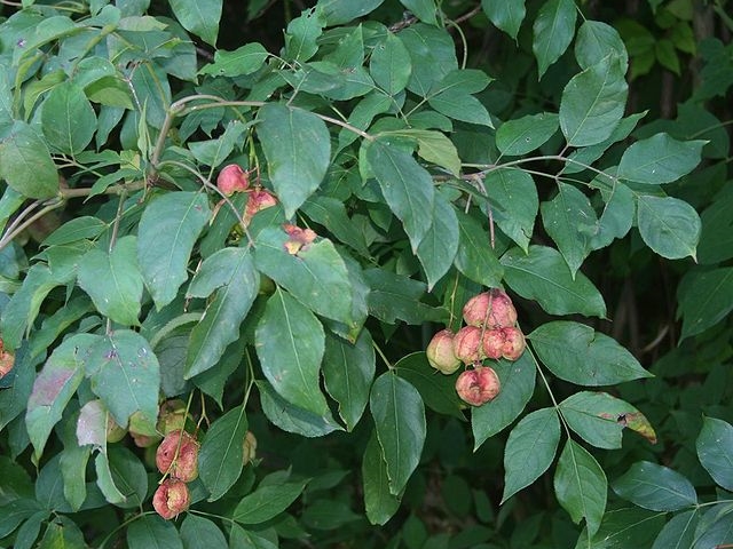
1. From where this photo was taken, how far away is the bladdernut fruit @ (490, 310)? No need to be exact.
100 centimetres.
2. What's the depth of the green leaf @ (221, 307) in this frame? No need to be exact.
89 centimetres.
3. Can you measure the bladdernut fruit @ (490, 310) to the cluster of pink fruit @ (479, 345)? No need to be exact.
2 centimetres.
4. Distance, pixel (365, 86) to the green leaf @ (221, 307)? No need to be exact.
22 centimetres.
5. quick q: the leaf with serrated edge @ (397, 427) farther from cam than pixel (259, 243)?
Yes.
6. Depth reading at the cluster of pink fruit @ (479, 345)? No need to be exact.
99 centimetres.
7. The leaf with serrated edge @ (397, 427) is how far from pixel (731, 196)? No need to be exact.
47 centimetres.
